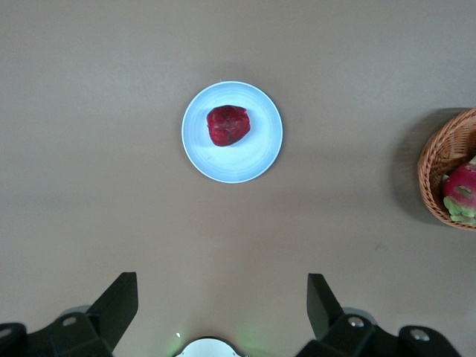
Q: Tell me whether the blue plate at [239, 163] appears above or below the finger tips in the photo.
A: Above.
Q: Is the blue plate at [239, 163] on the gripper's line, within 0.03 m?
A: No.
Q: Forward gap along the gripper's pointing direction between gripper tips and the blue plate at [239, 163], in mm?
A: 443 mm forward.
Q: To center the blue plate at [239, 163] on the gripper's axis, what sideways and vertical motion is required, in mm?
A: 7 mm right / 62 mm up.
